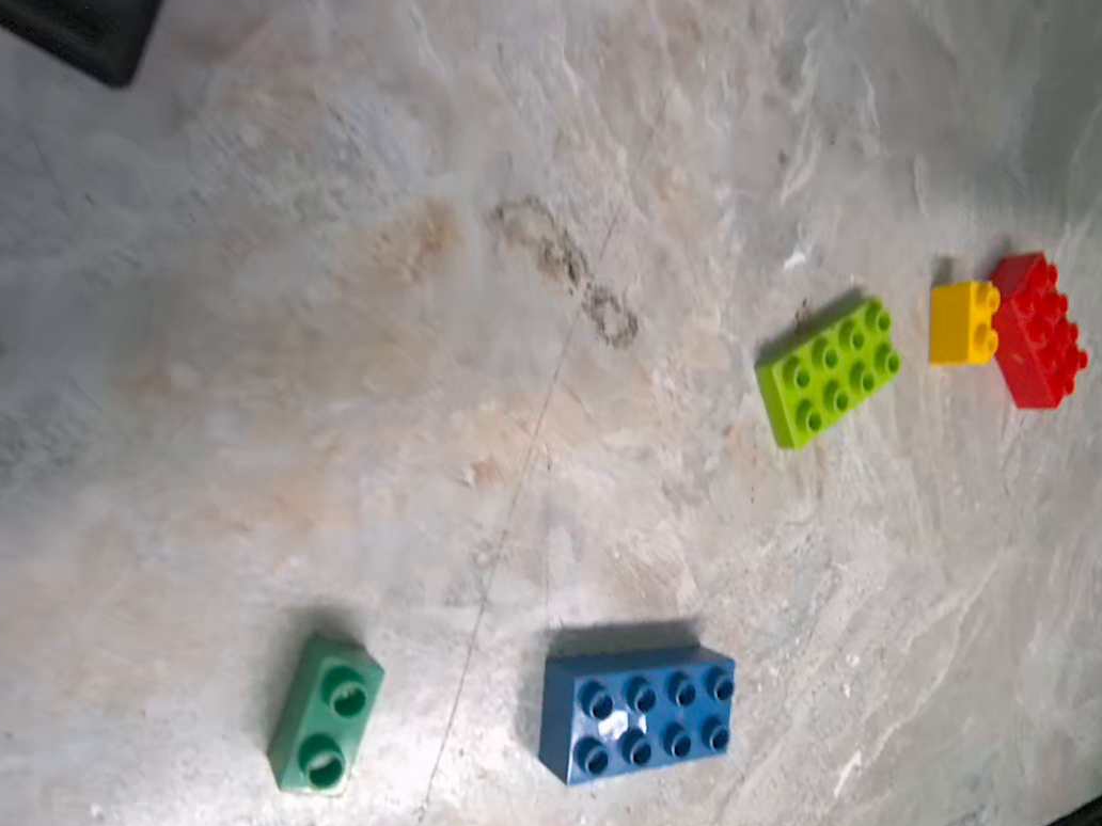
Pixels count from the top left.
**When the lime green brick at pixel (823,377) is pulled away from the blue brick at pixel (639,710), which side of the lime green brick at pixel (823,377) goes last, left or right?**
left

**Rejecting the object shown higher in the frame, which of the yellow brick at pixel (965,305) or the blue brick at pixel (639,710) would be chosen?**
the blue brick

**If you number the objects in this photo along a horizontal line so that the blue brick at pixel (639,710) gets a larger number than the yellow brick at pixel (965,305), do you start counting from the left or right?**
right

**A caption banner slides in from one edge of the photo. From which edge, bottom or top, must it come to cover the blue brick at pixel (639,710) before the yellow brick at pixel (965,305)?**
bottom

